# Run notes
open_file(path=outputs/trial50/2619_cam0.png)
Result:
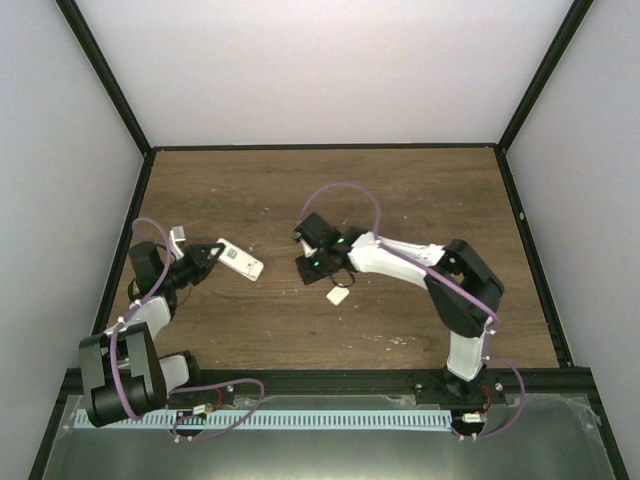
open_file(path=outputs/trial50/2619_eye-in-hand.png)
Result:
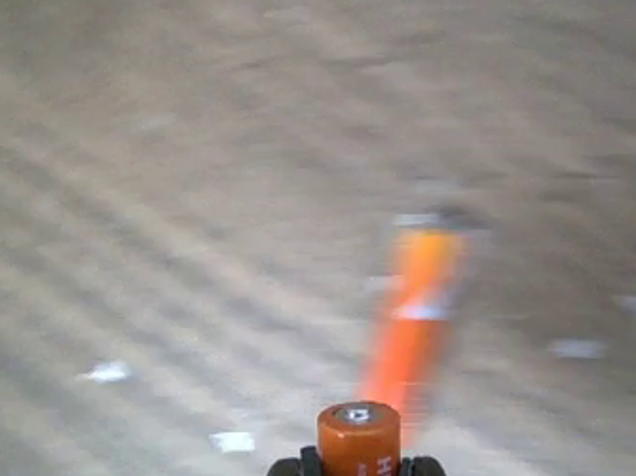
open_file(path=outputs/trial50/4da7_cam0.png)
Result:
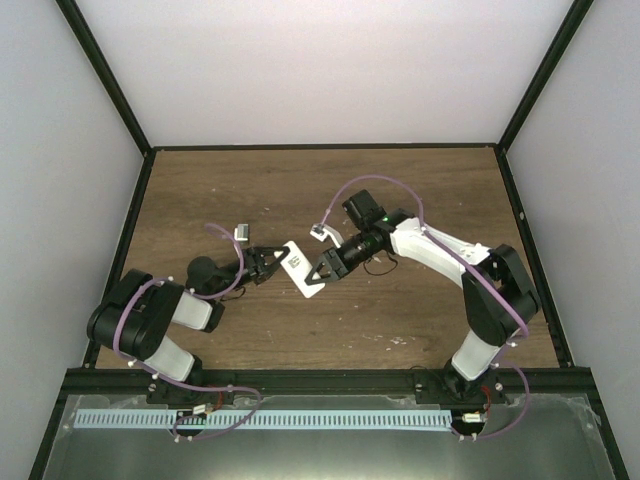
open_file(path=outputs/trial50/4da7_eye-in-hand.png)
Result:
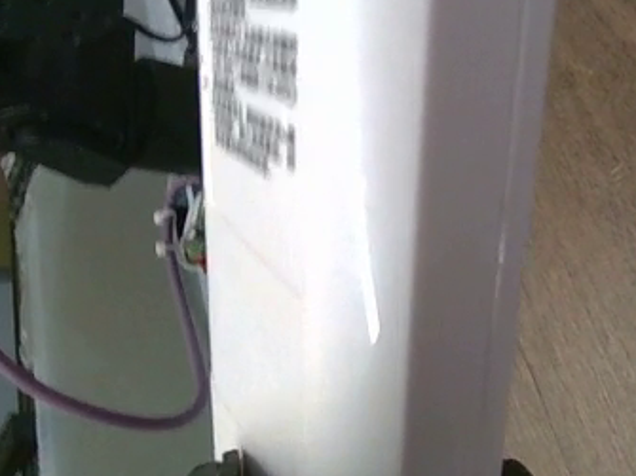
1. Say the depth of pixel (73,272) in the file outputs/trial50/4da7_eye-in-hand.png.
Somewhere near 721 mm.
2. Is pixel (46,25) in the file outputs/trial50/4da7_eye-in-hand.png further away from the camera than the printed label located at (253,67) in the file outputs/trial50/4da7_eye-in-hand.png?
Yes.
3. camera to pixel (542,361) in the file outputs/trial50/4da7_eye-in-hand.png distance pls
It's roughly 252 mm from the lens.
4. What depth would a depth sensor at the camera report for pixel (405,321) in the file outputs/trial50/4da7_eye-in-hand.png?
I'd say 62 mm.
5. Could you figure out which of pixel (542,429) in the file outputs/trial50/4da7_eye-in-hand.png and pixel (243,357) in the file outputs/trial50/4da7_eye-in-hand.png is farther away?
Pixel (542,429) in the file outputs/trial50/4da7_eye-in-hand.png, by depth.
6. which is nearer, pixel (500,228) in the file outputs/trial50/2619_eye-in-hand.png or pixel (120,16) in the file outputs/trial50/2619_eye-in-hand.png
Pixel (500,228) in the file outputs/trial50/2619_eye-in-hand.png sits closer.
